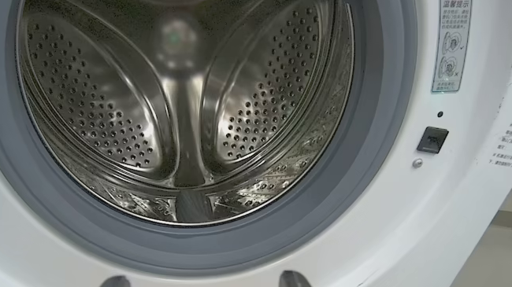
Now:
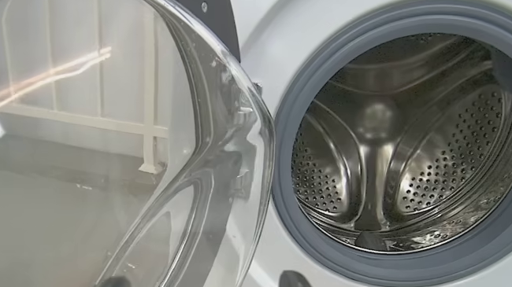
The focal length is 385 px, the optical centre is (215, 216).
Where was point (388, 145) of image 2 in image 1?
[197, 78]
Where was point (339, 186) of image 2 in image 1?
[147, 134]
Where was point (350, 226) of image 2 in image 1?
[169, 182]
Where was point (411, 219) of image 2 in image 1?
[234, 169]
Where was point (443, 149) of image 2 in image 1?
[260, 81]
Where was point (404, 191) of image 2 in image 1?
[223, 135]
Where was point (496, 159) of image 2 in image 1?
[317, 90]
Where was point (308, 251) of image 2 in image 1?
[79, 249]
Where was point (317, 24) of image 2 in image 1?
out of view
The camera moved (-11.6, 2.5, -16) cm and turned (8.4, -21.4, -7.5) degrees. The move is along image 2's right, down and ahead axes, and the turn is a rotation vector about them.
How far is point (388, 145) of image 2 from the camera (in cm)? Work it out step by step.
Same point in image 1: (197, 78)
Lens distortion: small
With the camera's turn undone = (197, 78) rotated by (-8.4, 21.4, 7.5) degrees = (358, 141)
Shift in x = 358 - 388 = -30 px
Pixels from centre = 358 - 215 = 143 px
Depth = (focal length * move right - pixels from centre * move ahead) / shift = (385 * (-11.6) - 143 * (-16)) / (-30) = (-4466 - (-2288)) / (-30) = -2178 / (-30) = 72.6 cm
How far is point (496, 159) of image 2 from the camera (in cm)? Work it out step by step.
Same point in image 1: (317, 90)
Lens distortion: too large to triangulate
Depth ≈ 66.0 cm
